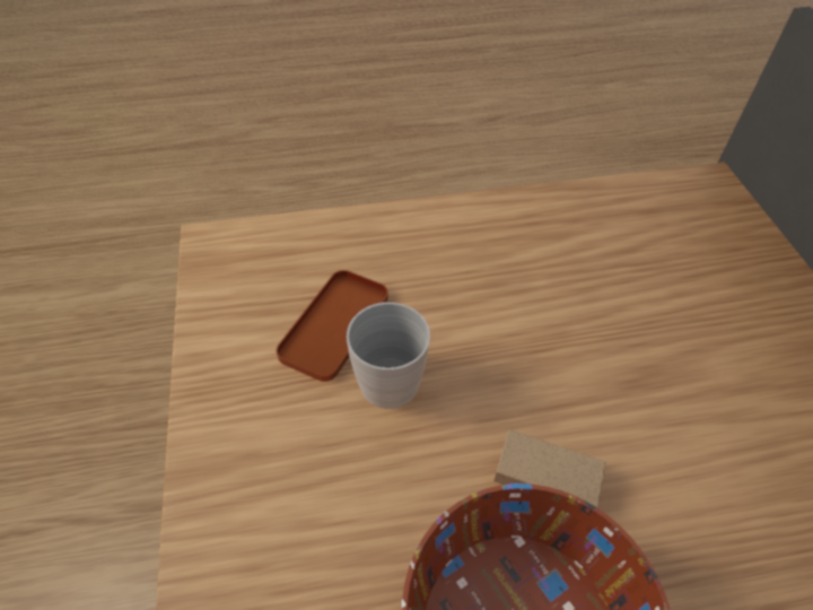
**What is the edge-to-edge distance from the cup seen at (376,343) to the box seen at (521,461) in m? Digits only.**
0.096

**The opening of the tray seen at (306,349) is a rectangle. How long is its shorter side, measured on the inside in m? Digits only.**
0.068

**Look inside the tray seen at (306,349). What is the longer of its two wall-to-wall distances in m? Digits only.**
0.135

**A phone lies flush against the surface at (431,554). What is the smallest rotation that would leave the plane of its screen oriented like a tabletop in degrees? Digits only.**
80

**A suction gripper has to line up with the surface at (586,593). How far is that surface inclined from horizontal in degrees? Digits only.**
0

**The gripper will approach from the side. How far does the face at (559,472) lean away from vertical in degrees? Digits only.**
90

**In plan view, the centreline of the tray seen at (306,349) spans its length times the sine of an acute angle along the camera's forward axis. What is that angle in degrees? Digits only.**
63

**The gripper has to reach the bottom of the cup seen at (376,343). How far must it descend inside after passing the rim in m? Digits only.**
0.080

